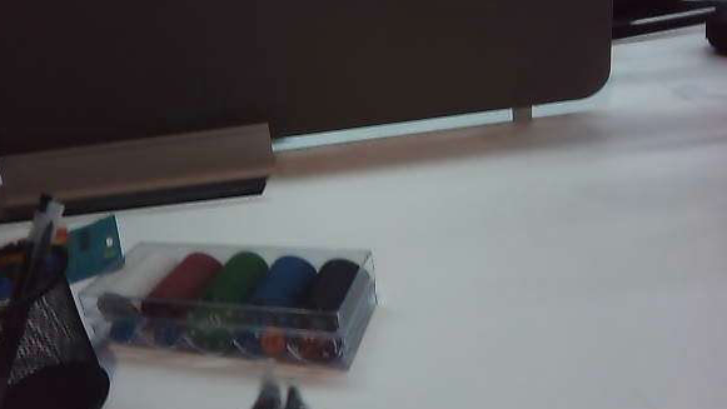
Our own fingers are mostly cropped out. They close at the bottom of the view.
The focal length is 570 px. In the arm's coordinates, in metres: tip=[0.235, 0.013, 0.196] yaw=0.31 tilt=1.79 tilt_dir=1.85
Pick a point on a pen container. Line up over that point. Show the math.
Pen container: at (20, 372)
Spot straight below the gripper: below the image
Error right in the image ≈ -0.193 m
Error up in the image ≈ 0.187 m
Image right, in the arm's axes = (cos(yaw), sin(yaw)) = (cos(0.31), sin(0.31)) = (0.952, 0.305)
Image up, in the arm's axes = (-sin(yaw), cos(yaw)) = (-0.305, 0.952)
Move = error right * image right + error up * image up = -0.193 * (0.952, 0.305) + 0.187 * (-0.305, 0.952) = (-0.241, 0.119) m
Goal = tip + move = (0.235, 0.013) + (-0.241, 0.119) = (-0.006, 0.132) m
Length of the move = sqrt((-0.241)^2 + 0.119^2) = 0.269 m
Lined up already (within 0.02 m)? 0.269 >= 0.02, so no
